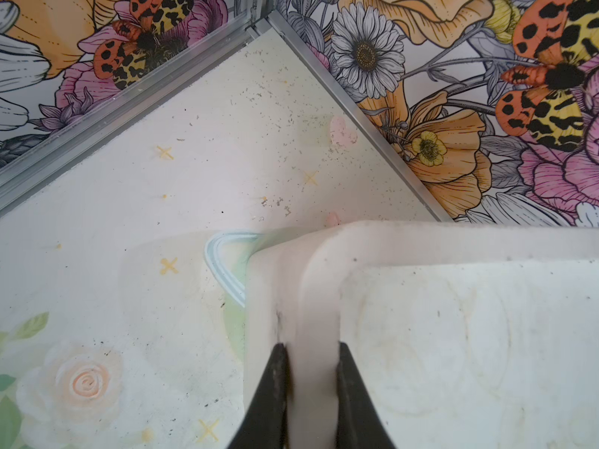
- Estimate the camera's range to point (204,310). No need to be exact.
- Roughly 32 cm from the viewpoint.
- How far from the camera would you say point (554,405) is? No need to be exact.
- Depth: 15 cm.
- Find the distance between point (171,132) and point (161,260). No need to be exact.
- Just about 16 cm.
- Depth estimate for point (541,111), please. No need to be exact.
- Around 26 cm.
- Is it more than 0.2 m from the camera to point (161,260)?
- yes
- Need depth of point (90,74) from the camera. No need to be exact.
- Close to 30 cm.
